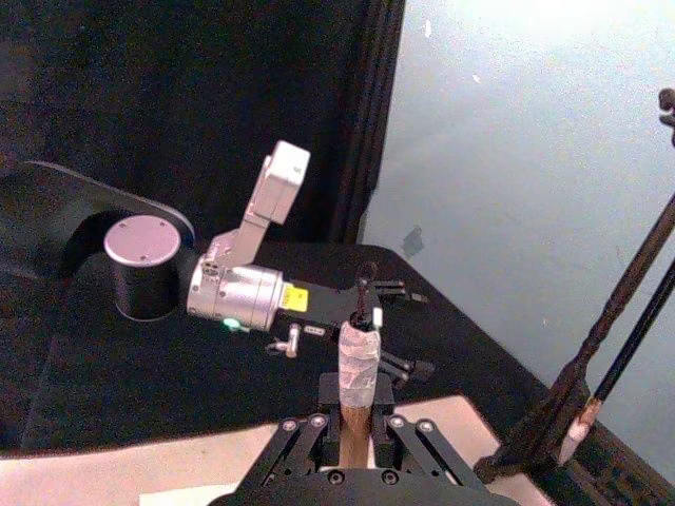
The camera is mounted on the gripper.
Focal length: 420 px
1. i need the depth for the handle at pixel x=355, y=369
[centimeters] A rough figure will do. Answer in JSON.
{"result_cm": 13}
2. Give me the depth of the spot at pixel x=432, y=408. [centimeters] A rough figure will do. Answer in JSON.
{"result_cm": 48}
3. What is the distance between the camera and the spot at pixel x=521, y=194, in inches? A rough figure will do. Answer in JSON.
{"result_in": 24}
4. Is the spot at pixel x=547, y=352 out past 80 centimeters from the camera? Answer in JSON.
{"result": false}
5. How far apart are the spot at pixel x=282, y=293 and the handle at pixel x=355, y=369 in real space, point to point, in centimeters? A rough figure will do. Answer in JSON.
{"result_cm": 25}
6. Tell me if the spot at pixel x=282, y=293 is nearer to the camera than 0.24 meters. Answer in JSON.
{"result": false}
